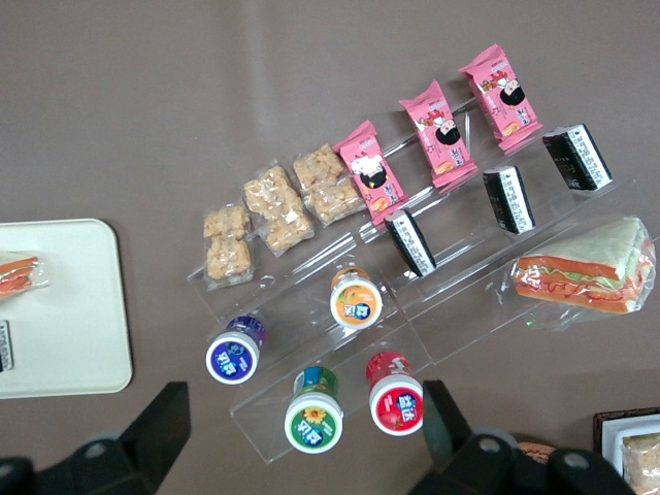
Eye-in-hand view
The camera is 57.7 centimetres above the table.
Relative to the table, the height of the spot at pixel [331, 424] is 23.0 centimetres.
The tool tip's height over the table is 43.1 centimetres.
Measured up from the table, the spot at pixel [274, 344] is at 0.0 centimetres.
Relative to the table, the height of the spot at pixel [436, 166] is 6.2 centimetres.
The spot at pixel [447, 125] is 6.4 centimetres above the table.
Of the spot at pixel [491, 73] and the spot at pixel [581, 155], the spot at pixel [581, 155] is higher.
